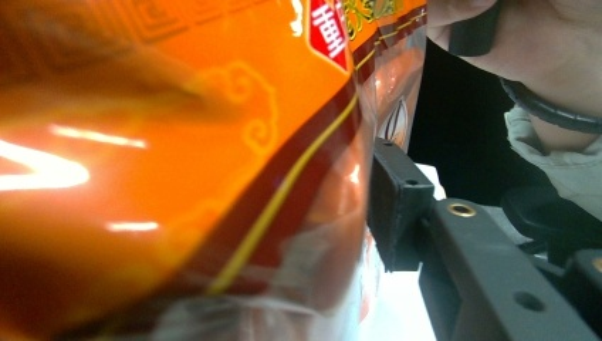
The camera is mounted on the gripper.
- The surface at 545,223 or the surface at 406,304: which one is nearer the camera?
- Closer: the surface at 406,304
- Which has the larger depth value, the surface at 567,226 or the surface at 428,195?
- I'd go with the surface at 567,226.
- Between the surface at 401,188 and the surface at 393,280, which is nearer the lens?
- It's the surface at 401,188.
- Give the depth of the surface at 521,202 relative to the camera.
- That's 389 mm.
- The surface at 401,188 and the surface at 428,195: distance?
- That's roughly 7 mm.
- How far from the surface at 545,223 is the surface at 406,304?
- Estimated: 226 mm.
